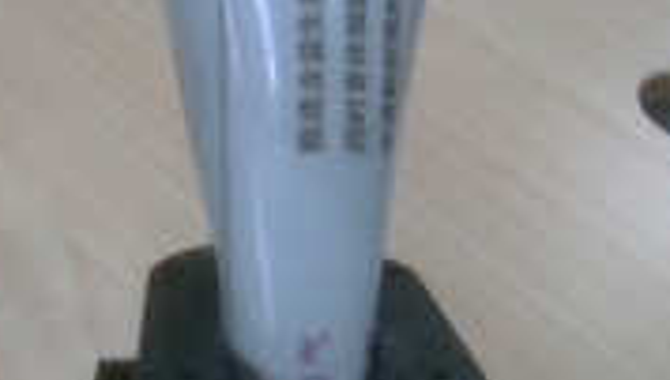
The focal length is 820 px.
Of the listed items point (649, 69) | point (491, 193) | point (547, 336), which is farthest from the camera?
point (649, 69)

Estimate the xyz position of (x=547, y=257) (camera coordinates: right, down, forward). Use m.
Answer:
(0.078, 0.026, 0.324)

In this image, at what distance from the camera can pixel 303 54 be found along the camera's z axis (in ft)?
0.24

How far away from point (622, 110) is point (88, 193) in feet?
0.77

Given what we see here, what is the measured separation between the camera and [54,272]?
11.12 inches

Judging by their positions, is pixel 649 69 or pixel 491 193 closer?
pixel 491 193

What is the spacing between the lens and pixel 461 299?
305 millimetres

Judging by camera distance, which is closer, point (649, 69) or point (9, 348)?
point (9, 348)

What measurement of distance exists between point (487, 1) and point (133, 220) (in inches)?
8.71

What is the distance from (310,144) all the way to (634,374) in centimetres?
25.1

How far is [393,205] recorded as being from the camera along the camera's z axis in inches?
12.99

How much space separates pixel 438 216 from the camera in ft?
1.08

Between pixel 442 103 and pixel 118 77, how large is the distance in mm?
142

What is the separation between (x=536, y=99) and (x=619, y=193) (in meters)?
0.06

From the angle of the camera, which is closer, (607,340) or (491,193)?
(607,340)

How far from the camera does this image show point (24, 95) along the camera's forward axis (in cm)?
33.9

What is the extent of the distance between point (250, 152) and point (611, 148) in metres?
0.32

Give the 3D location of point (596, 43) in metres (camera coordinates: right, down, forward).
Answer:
(0.120, -0.068, 0.419)

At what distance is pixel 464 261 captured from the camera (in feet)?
1.04

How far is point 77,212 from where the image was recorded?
0.992 ft

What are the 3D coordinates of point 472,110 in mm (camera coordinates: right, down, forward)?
(57, -33, 374)

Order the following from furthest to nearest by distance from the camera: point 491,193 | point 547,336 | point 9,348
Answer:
point 491,193 → point 547,336 → point 9,348

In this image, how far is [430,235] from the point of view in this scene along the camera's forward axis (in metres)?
0.32
